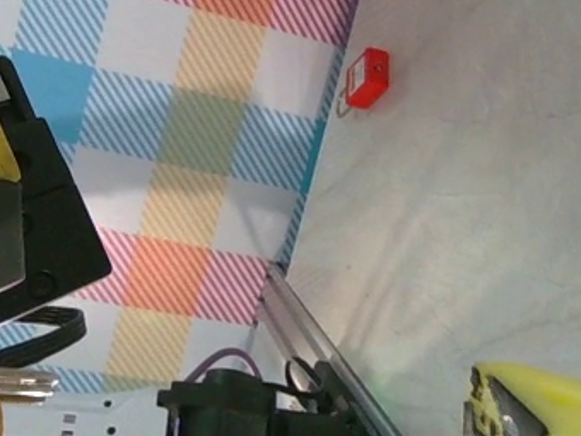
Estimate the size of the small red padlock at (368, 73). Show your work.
Real size ≈ 5.5 cm
Edge pixels: (359, 108), (375, 48)
Size in the image = √((375 − 359)² + (108 − 48)²) = 62 px
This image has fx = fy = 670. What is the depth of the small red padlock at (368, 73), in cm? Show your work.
Depth = focal length × real size ÷ size in the image = 670 × 5.5 ÷ 62 = 59.4 cm
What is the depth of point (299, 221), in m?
0.797
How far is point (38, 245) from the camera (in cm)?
15.4
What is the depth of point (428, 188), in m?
0.485
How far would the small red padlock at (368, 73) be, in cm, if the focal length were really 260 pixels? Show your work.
Depth = focal length × real size ÷ size in the image = 260 × 5.5 ÷ 62 = 23.1 cm
